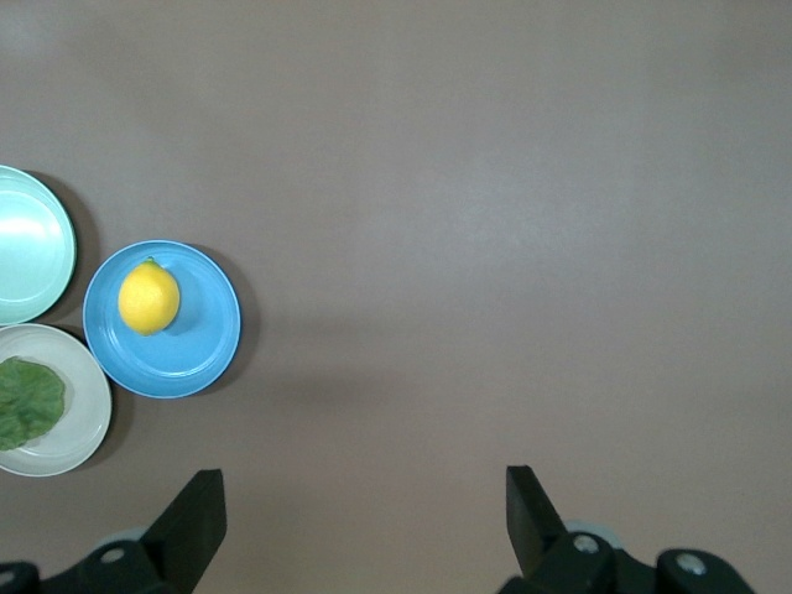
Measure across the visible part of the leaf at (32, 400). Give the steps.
Actual size ≈ 9.8 cm
Edges: (32, 363), (32, 438)
Size in the image = 438 − 363 = 75 px
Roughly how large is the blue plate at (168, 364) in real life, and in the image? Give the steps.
Actual size ≈ 19.8 cm
Edges: (162, 240), (162, 397)
Size in the image = 397 − 240 = 157 px
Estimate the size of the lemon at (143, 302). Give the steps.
Actual size ≈ 7.4 cm
Edges: (125, 322), (171, 275)
Size in the image = √((171 − 125)² + (322 − 275)²) = 66 px
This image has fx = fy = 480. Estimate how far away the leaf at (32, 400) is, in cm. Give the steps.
Depth = focal length × actual size ÷ size in the image = 480 × 9.8 ÷ 75 = 62.7 cm
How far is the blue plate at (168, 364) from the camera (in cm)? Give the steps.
Depth = focal length × actual size ÷ size in the image = 480 × 19.8 ÷ 157 = 60.5 cm
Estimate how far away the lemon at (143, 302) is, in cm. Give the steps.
Depth = focal length × actual size ÷ size in the image = 480 × 7.4 ÷ 66 = 53.8 cm
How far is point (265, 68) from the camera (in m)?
0.58
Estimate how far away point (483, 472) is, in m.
0.62
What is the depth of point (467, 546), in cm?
62.9
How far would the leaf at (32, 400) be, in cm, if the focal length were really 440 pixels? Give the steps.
Depth = focal length × actual size ÷ size in the image = 440 × 9.8 ÷ 75 = 57.5 cm
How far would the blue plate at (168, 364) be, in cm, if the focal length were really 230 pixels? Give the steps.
Depth = focal length × actual size ÷ size in the image = 230 × 19.8 ÷ 157 = 29.0 cm
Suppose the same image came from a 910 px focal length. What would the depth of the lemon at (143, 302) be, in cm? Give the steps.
Depth = focal length × actual size ÷ size in the image = 910 × 7.4 ÷ 66 = 102.0 cm
